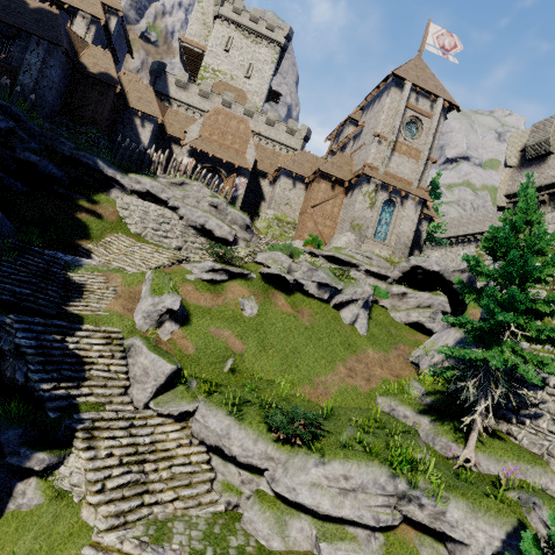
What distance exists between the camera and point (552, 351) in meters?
14.6

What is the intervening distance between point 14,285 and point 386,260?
2595 cm

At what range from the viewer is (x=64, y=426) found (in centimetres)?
1120

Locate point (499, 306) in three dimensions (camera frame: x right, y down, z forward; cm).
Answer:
(760, 100, 1241)

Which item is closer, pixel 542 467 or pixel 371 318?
pixel 542 467

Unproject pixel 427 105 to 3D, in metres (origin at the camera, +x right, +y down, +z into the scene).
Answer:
(13.32, -15.20, 32.94)

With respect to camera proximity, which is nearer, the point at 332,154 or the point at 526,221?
the point at 526,221

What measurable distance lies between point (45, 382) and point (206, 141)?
2751cm

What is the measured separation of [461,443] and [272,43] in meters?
59.7

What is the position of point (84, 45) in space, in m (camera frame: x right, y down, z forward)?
(-15.24, -18.30, 30.66)

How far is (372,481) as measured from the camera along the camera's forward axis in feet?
33.2

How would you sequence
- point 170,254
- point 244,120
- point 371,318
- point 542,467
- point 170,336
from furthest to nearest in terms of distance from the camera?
point 244,120, point 371,318, point 170,254, point 170,336, point 542,467

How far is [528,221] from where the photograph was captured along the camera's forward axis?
1371 cm

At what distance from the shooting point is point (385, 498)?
10.1 metres

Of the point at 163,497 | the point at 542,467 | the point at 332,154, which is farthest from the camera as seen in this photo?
the point at 332,154

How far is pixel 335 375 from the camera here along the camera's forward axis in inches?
722

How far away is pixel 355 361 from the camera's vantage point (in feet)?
65.1

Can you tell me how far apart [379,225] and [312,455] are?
24.6m

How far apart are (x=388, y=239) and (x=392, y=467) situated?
2443cm

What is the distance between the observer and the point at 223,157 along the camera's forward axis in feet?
112

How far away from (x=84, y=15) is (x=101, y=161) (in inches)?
660

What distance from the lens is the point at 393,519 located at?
32.5ft

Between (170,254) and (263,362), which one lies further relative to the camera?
(170,254)
